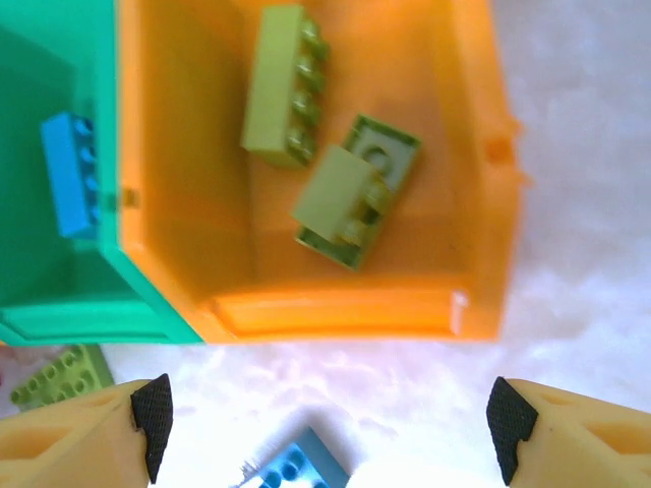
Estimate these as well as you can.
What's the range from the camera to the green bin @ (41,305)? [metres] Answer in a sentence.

Measured from the camera, the green bin @ (41,305) is 0.19 metres away.

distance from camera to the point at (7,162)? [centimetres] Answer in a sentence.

Looking through the camera, the point at (7,162) is about 22 centimetres away.

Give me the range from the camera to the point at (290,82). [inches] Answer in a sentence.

The camera is separated from the point at (290,82) by 7 inches.

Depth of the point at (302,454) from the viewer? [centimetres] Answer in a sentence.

The camera sees the point at (302,454) at a depth of 17 centimetres.

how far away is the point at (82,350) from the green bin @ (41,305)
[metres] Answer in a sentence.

The vector from the green bin @ (41,305) to the point at (82,350) has a length of 0.05 metres.

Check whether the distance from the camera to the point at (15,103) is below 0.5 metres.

Yes

